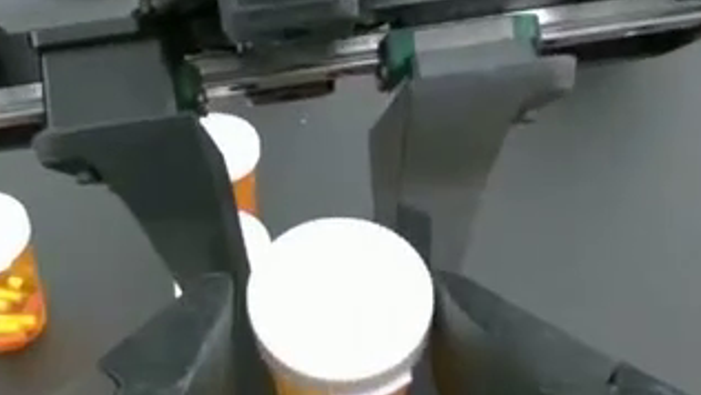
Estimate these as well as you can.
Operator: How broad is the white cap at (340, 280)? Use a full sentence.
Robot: For the white cap at (340, 280), the width is 2.5cm.
